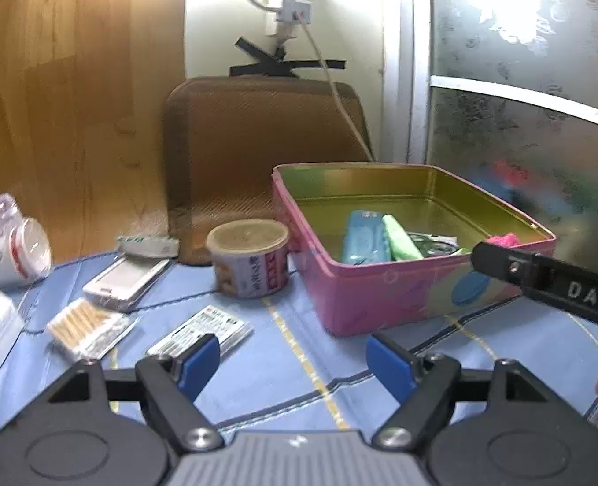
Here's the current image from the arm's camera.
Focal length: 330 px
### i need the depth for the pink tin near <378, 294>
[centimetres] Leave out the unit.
26.0

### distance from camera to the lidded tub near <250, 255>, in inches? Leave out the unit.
12.1

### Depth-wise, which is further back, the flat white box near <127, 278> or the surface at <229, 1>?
surface at <229, 1>

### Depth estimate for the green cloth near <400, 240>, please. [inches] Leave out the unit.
14.3

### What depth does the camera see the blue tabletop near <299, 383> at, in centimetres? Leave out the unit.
23.0

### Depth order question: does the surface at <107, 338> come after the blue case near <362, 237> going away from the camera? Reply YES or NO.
NO.

